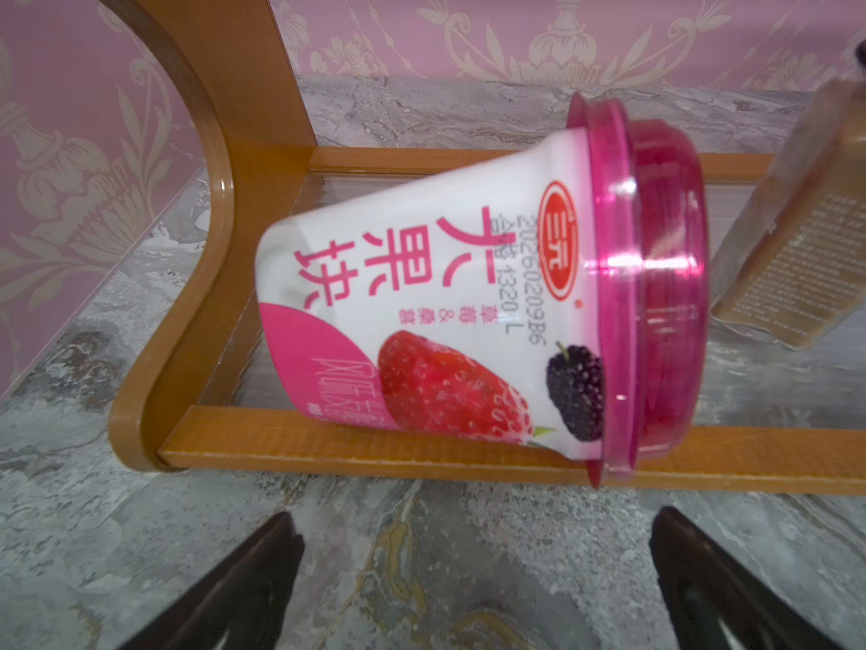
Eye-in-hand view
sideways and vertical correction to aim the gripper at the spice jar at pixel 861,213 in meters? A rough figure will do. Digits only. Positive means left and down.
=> (-0.12, -0.07)
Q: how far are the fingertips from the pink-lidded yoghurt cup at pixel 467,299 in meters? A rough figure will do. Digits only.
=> 0.06
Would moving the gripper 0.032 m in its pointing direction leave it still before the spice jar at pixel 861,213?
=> yes
